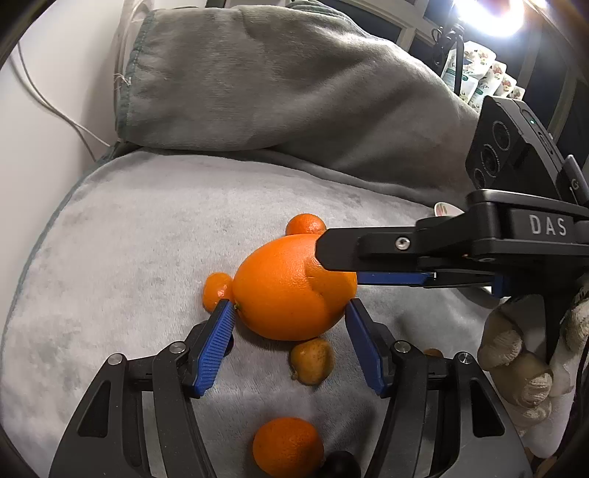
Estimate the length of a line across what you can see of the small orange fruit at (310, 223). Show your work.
Physical size: about 2.9 cm
Edge pixels: (287, 224), (324, 223)
Size in the image = sqrt((324 - 287)^2 + (224 - 223)^2) = 37 px
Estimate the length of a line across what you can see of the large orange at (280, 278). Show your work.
Physical size: about 5.9 cm
Edge pixels: (254, 251), (328, 328)
Size in the image = sqrt((328 - 254)^2 + (328 - 251)^2) = 107 px
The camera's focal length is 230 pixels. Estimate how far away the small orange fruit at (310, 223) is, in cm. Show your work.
Depth = focal length * physical size / size in the image = 230 * 2.9 / 37 = 18.0 cm
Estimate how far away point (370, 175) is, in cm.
31.0
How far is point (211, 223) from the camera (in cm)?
18.7
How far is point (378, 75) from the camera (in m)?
0.193
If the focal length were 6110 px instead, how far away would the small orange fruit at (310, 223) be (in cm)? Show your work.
Depth = focal length * physical size / size in the image = 6110 * 2.9 / 37 = 478.9 cm
